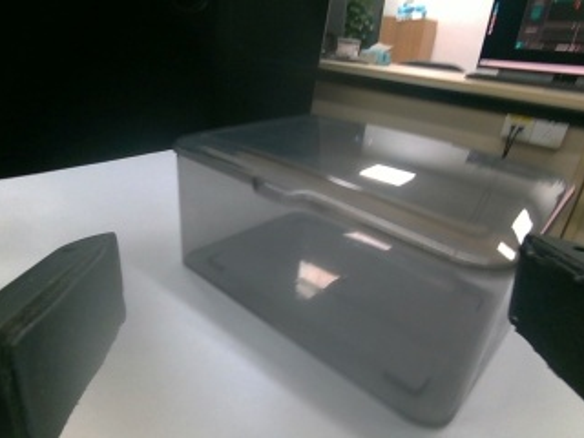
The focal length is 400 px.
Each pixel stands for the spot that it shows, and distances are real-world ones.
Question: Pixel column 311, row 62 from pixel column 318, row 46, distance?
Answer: about 56 mm

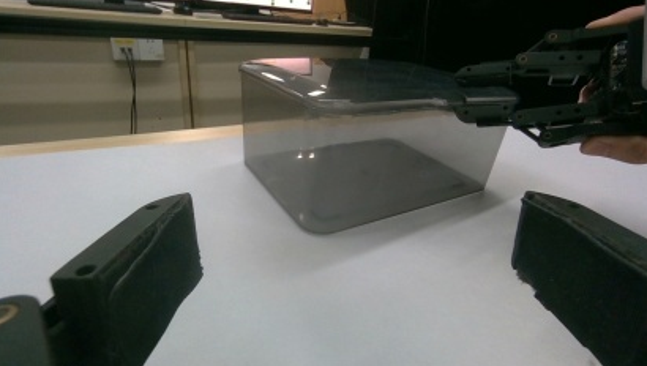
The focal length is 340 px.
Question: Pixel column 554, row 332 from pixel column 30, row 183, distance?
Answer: about 416 mm

